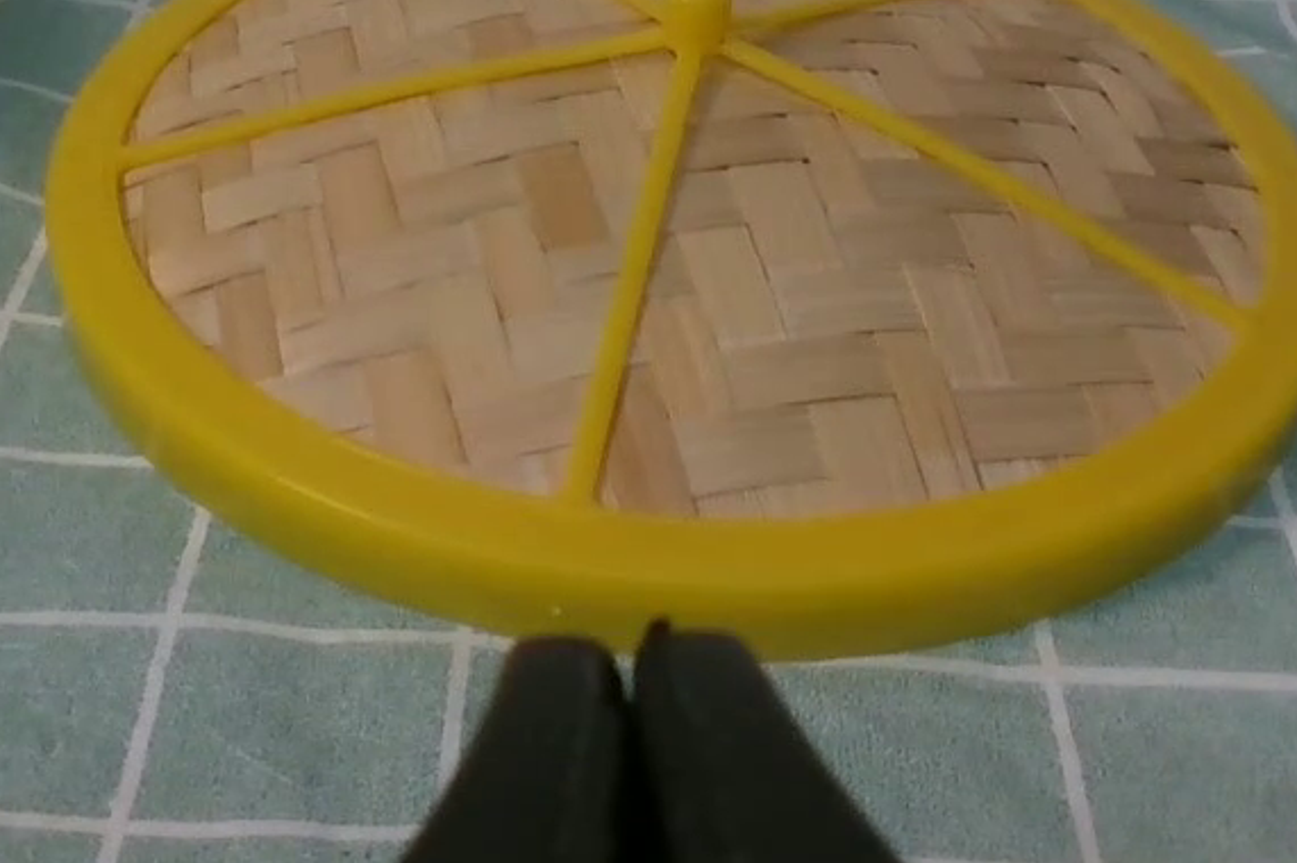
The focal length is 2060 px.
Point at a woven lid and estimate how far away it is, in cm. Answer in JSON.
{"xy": [816, 305], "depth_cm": 35.8}
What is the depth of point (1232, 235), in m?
0.387
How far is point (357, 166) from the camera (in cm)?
39.4
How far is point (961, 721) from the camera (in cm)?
31.7
